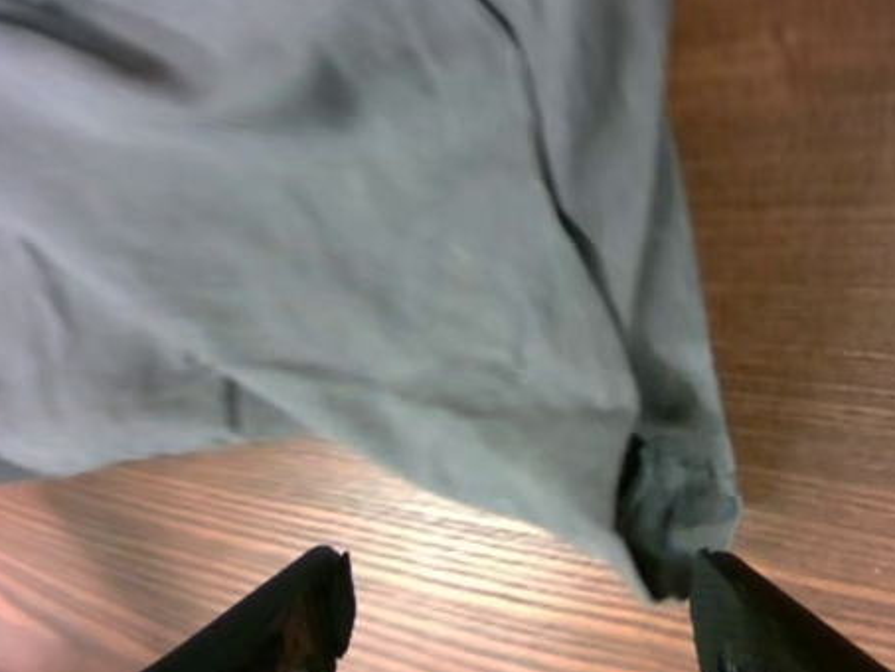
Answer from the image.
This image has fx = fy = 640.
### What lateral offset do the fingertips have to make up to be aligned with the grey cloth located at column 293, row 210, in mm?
75mm left

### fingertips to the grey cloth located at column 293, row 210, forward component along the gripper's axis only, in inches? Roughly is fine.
5in

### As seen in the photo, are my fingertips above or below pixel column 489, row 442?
below

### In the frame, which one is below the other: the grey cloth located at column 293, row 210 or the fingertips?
the fingertips

